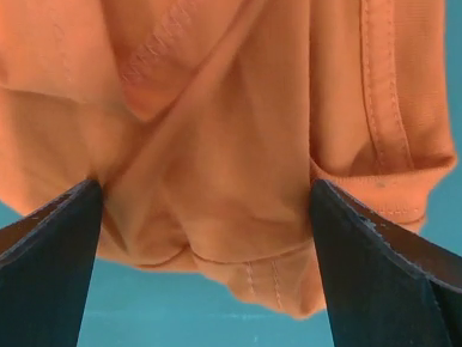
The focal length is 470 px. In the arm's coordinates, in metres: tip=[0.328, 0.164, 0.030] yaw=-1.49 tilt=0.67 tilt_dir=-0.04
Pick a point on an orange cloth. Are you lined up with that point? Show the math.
Orange cloth: at (189, 20)
Where the gripper would land, going straight down: (206, 189)
Error right in the image ≈ -0.005 m
Error up in the image ≈ 0.053 m
Image right, in the arm's axes = (cos(yaw), sin(yaw)) = (cos(-1.49), sin(-1.49)) = (0.081, -0.997)
Image up, in the arm's axes = (-sin(yaw), cos(yaw)) = (0.997, 0.081)
Move = error right · image right + error up · image up = -0.005 · (0.081, -0.997) + 0.053 · (0.997, 0.081) = (0.052, 0.009) m
New position = tip + move = (0.328, 0.164) + (0.052, 0.009) = (0.380, 0.173) m
Length of the move = √(0.052² + 0.009²) = 0.053 m
Lined up (within 0.02 m)? 0.053 ≥ 0.02, so no
